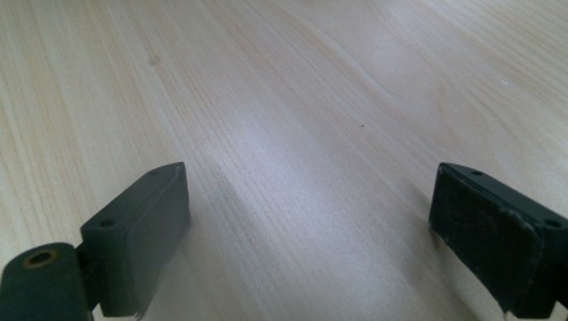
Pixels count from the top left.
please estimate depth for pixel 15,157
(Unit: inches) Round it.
4 inches.
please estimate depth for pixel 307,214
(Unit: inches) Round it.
4 inches.
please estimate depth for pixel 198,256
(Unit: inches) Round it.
4 inches.
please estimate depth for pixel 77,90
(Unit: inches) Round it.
5 inches.
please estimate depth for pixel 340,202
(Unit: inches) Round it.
4 inches.
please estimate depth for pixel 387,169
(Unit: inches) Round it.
4 inches.
